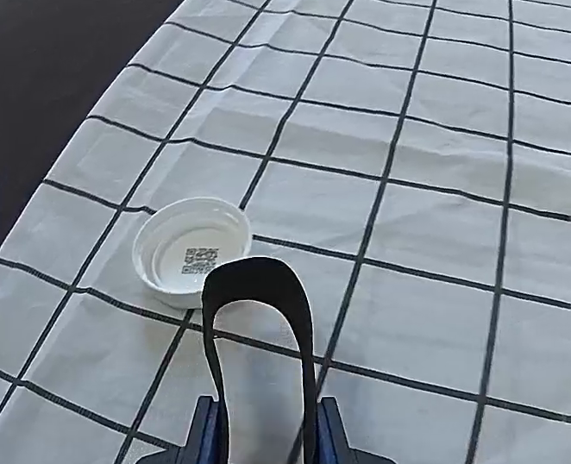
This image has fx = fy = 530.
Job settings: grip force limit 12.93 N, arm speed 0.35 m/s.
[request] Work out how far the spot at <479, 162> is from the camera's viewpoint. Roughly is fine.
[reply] Depth: 8 in.
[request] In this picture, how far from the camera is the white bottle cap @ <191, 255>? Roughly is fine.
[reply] Estimated at 7 in.
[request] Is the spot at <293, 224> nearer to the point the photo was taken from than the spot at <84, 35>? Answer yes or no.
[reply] yes
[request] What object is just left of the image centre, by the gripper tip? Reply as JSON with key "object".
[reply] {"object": "round white plastic lid"}
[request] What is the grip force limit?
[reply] The grip force limit is 12.93 N.
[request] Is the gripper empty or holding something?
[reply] Empty
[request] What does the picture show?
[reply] A black looped gripper reaches toward a round white cap with a QR-like code inside, on a white cloth with a dark grid pattern.
